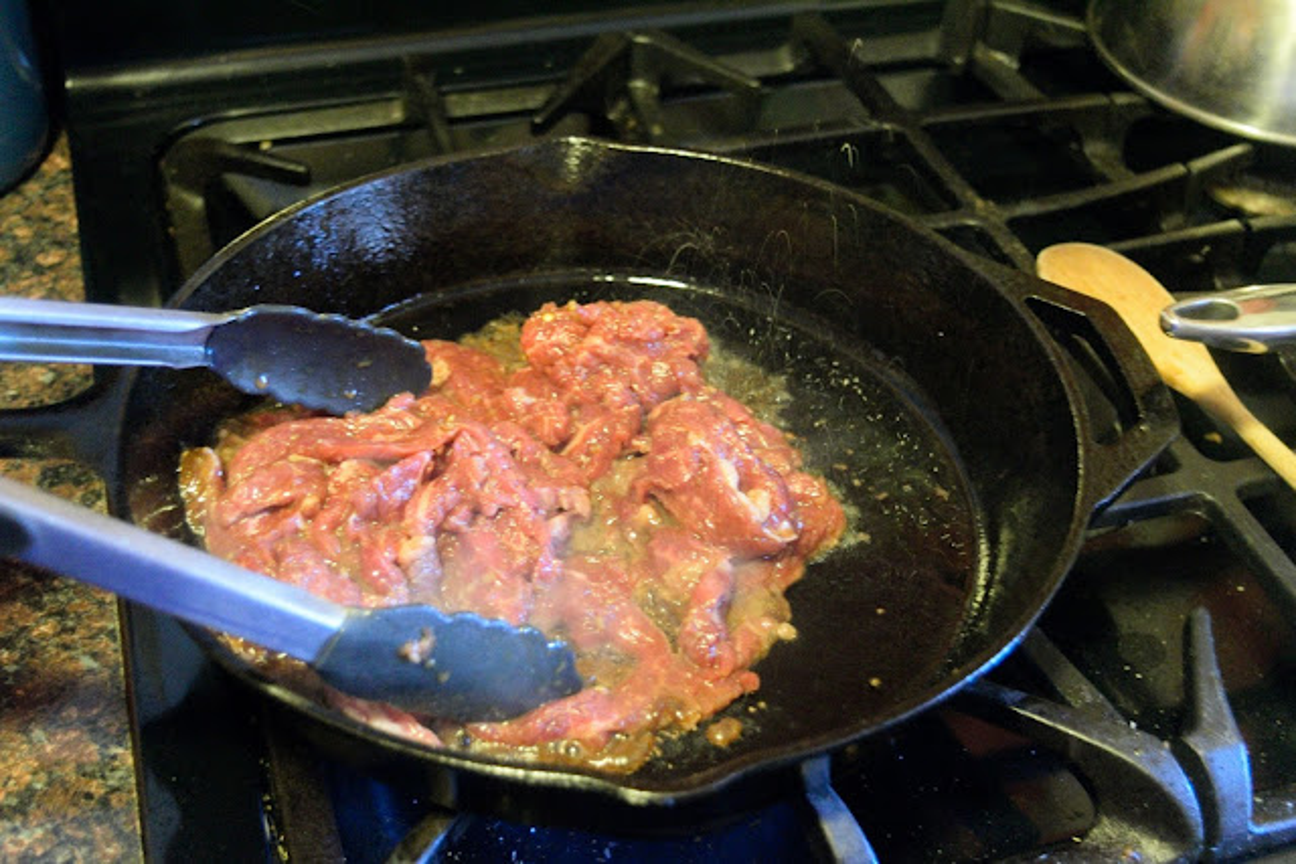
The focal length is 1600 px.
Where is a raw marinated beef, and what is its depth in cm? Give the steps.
Position in the image: (545, 514)
Edge pixels: (187, 460), (831, 545)
Size in pixels = √((831 - 187)² + (545 - 460)²) = 650 px
Physical size ≈ 21.6 cm
Distance = focal length · physical size / size in pixels = 1600 · 21.6 / 650 = 53.2 cm
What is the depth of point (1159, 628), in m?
0.513
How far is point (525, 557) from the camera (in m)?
0.520
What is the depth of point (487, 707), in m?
0.453
